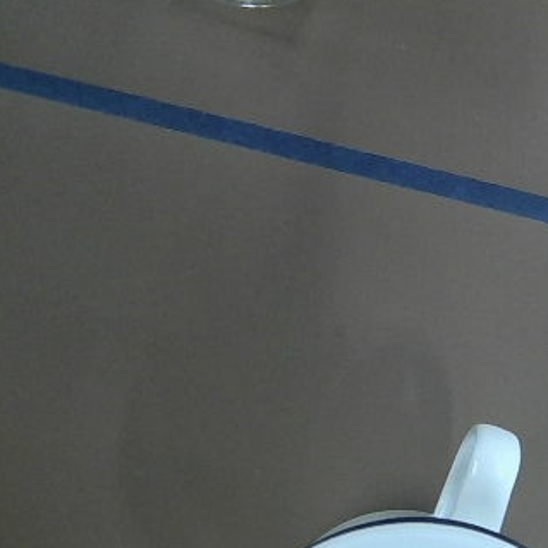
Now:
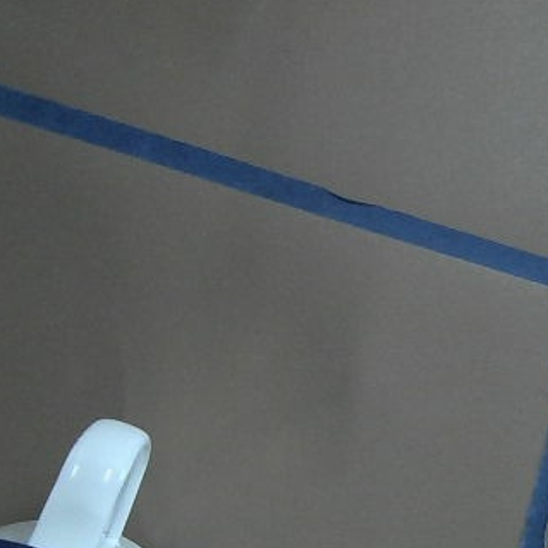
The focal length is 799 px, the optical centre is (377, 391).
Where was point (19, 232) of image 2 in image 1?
[362, 269]
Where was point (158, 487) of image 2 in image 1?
hidden
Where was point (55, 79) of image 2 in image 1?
[385, 138]
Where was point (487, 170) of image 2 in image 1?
out of view
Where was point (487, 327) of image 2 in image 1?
out of view
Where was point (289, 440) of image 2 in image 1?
out of view
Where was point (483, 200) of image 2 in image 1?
out of view
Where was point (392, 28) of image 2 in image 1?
out of view
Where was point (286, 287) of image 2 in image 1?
out of view
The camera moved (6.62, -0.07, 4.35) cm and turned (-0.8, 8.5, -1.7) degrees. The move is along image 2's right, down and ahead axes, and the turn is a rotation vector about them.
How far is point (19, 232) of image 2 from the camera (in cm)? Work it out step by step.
In image 1: (362, 269)
Lens distortion: small
Without the rotation = (362, 269) rotated by (0.8, -8.5, 1.7) degrees = (246, 254)
Disparity in x = 246 - 19 = 227 px
Pixels from centre = 246 - 377 = -131 px
Depth = (focal length * move right - pixels from centre * move ahead) / disparity = (799 * 6.62 - (-131) * 4.35) / 227 = (5289.38 - (-569.85)) / 227 = 5859.23 / 227 = 25.8 cm
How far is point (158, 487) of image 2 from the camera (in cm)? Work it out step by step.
In image 1: hidden, so can't triangulate
Depth by eye ≈ 26.3 cm
